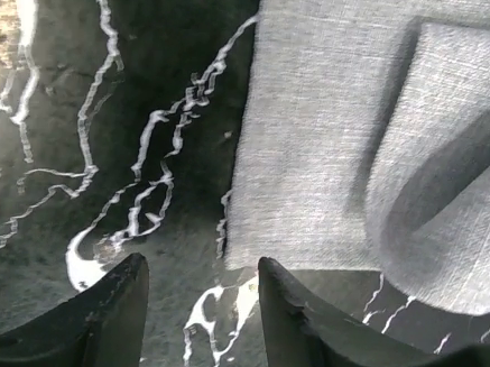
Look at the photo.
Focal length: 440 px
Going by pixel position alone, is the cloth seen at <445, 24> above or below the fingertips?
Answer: Above.
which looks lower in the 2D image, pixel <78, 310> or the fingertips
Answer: Pixel <78, 310>.
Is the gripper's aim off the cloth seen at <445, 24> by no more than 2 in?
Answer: Nope.
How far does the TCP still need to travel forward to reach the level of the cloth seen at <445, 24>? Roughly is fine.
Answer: Around 0.06 m.
